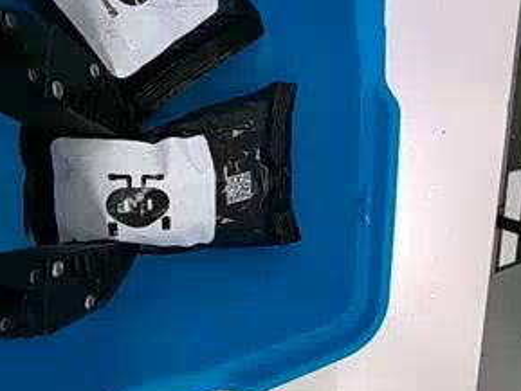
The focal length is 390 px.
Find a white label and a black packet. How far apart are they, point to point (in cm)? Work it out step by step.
White label: pixel (136, 191), depth ≈ 17.2 cm
Black packet: pixel (244, 125), depth ≈ 18.5 cm
Difference across the image ≈ 5.7 cm
Depth difference = 18.5 − 17.2 = 1.3 cm
Total distance = √(difference across the image² + depth difference²) = √(5.7² + 1.3²) = 5.8 cm
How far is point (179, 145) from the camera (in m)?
0.173
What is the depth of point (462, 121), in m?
0.279
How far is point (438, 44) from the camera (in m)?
0.254
